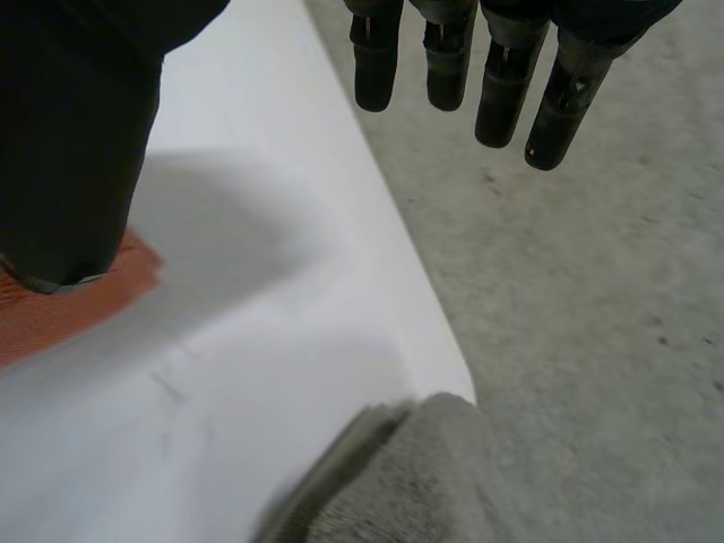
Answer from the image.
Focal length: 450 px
Q1. The grey cloth seen at (420,475) — depth? Roughly is fine. Write numbers in words.
A1. Seven inches

Q2. Pixel (500,201) — depth? Roughly is fine. Write numbers in words.
A2. Nineteen inches

Q3. Pixel (144,449) — depth? Roughly is fine. Write numbers in words.
A3. Six inches

Q4. Pixel (196,433) — depth? Roughly is fine. Write numbers in words.
A4. Seven inches

Q5. Pixel (591,327) — depth? Roughly is fine. Write numbers in words.
A5. Nineteen inches

Q6. Pixel (598,212) — depth? Roughly is fine. Write numbers in words.
A6. Eighteen inches

Q7. What's the camera's distance to pixel (518,348)? Roughly is fine. Write numbers in words.
A7. Twenty-one inches

Q8. How far are pixel (196,433) and the grey cloth seen at (420,475) from each other? Roughly is fine. Write numbers in words.
A8. Four inches

